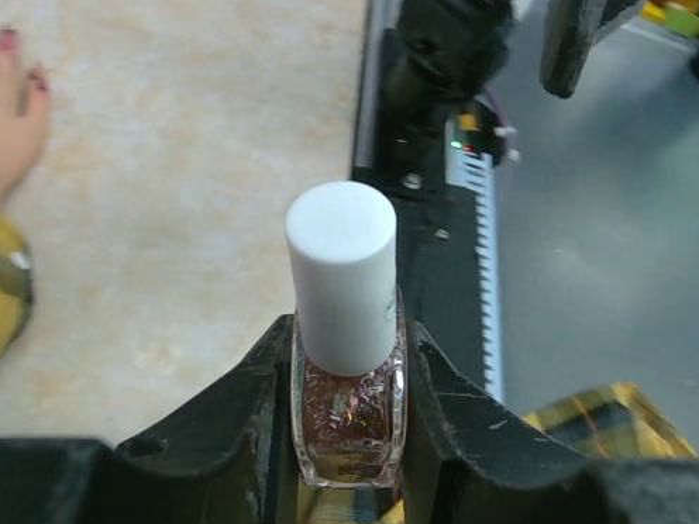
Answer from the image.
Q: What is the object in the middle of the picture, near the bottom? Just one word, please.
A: Bottle
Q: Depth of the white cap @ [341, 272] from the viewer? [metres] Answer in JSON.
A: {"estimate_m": 0.081}
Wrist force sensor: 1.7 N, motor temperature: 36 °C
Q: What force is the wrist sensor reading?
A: 1.7 N
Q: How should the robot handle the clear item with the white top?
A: Gently, without squeezing too hard
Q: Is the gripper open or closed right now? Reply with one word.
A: Closed
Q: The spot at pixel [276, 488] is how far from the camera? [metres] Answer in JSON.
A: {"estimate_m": 0.093}
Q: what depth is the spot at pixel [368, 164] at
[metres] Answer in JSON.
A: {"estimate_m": 0.524}
